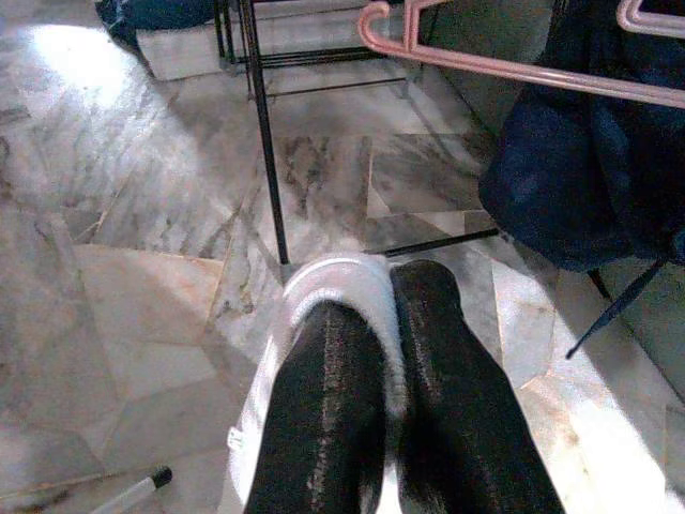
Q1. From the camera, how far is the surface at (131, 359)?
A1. 76.1 cm

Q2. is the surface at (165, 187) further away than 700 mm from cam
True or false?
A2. True

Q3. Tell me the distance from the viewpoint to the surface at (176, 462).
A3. 68.3 cm

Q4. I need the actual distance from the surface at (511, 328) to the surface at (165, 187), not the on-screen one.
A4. 79.2 cm

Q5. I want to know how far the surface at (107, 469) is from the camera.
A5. 66.5 cm

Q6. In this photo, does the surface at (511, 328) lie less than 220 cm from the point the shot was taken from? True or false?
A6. True

